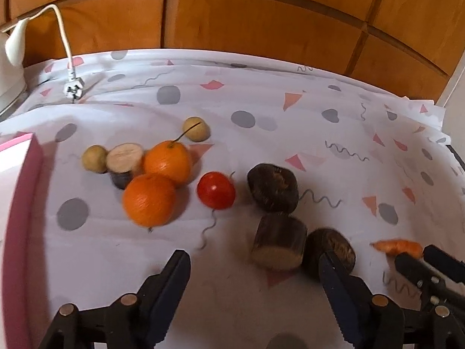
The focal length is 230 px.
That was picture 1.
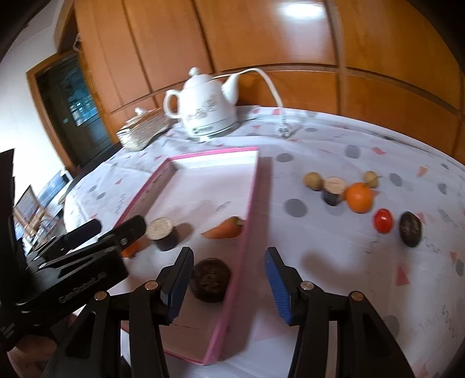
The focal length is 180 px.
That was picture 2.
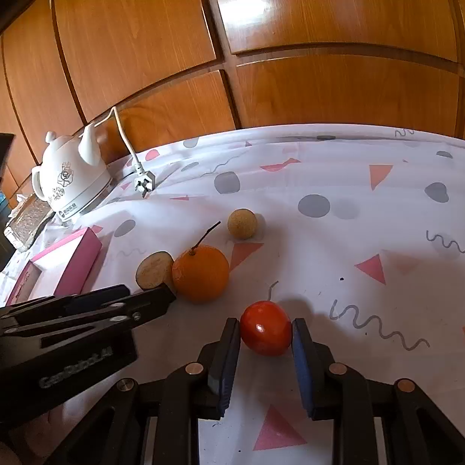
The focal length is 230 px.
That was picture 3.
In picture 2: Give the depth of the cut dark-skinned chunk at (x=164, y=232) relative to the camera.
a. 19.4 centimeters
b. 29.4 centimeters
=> a
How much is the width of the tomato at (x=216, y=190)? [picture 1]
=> 3.0 centimeters
